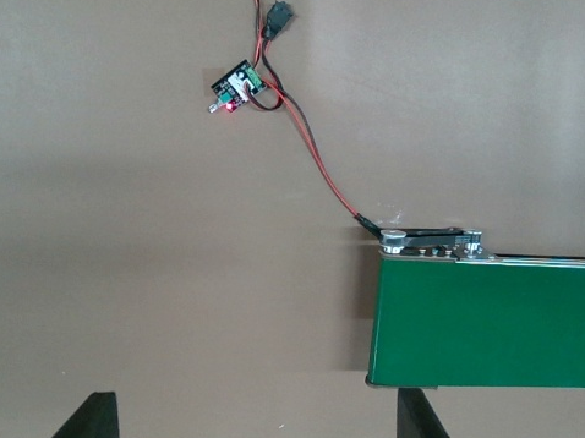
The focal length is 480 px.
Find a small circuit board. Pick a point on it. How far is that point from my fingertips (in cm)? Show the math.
Where the fingertips would meet: at (260, 401), depth ≈ 16.4 cm
Small circuit board: at (241, 82), depth ≈ 50.6 cm
Forward = object depth - fingertip depth = 50.6 - 16.4 = 34.2 cm
Right of the fingertips ≈ -4.2 cm
Down from the fingertips ≈ -21.1 cm
Straight-line distance = sqrt(forward^2 + right^2 + down^2) = sqrt(34.2^2 + (-4.2)^2 + (-21.1)^2) = 40.4 cm
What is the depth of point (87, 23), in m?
0.496
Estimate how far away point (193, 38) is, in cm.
50.6
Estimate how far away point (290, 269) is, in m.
0.571
